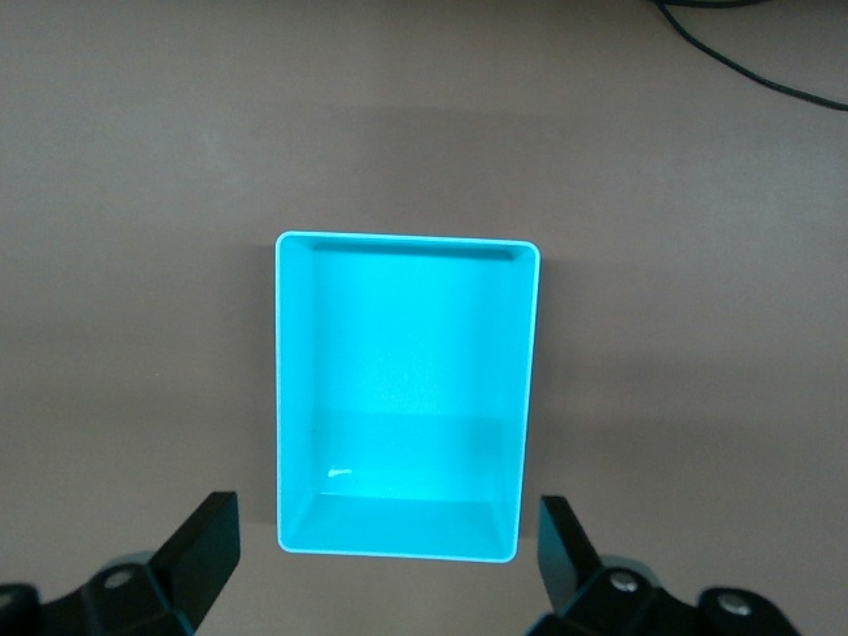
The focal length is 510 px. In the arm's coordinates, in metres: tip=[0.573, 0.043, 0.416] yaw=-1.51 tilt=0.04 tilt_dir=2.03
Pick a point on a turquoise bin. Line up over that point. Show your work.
Turquoise bin: pixel (404, 331)
Where the gripper would land: (426, 327)
Gap right in the image ≈ -0.023 m
Gap up in the image ≈ -0.006 m
Image right, in the arm's axes = (cos(yaw), sin(yaw)) = (cos(-1.51), sin(-1.51)) = (0.061, -0.998)
Image up, in the arm's axes = (-sin(yaw), cos(yaw)) = (0.998, 0.061)
Move = gap right × image right + gap up × image up = -0.023 × (0.061, -0.998) + (-0.006) × (0.998, 0.061) = (-0.007, 0.023) m
New position = tip + move = (0.573, 0.043) + (-0.007, 0.023) = (0.566, 0.066) m
Length of the move = √((-0.007)² + 0.023²) = 0.024 m
Lined up before the move (within 0.02 m)? 0.024 ≥ 0.02, so no
